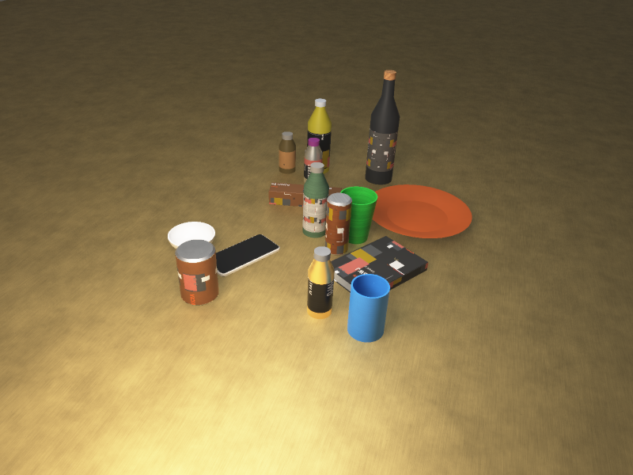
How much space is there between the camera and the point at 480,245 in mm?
1242

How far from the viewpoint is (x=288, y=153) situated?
147.8 cm

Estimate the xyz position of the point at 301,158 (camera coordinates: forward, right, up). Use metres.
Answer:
(1.599, -0.046, 0.237)

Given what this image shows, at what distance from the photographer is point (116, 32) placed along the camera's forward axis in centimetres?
282.6

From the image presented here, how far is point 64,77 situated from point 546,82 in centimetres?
204.2

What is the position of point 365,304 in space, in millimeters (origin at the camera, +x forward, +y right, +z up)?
(915, 84, -115)

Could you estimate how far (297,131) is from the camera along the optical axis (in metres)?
1.77

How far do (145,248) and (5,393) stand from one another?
1.384 feet

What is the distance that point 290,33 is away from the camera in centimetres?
293.8

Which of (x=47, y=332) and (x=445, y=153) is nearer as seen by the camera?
(x=47, y=332)

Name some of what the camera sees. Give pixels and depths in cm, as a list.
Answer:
- bottle (321, 131): 144.5 cm
- bowl (191, 233): 121.9 cm

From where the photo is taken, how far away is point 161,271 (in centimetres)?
111.3

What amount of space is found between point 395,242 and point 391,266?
0.09 meters

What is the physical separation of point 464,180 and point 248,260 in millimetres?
711

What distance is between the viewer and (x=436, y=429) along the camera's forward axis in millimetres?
812

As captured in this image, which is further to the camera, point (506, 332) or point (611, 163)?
point (611, 163)

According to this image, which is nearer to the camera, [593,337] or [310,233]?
[593,337]

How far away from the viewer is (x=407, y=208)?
1363 mm
